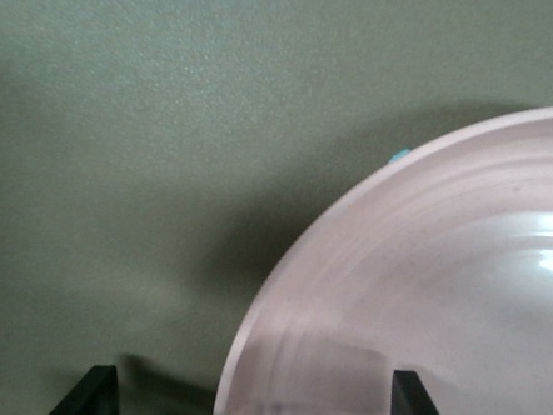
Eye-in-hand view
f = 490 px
i need the depth for the surface at (x=287, y=319)
Give it in inches. Use a full sentence. -> The distance between the lens and the surface at (x=287, y=319) is 5.8 inches.
Work out how far the surface at (x=464, y=84) is from the camera's viewpoint. Give it in inches. Use a full sentence. -> The photo places the surface at (x=464, y=84) at a depth of 5.7 inches.
Work out how far the surface at (x=509, y=254) is from the camera's viewpoint. Give it in inches. Use a full sentence. -> The surface at (x=509, y=254) sits 5.8 inches from the camera.
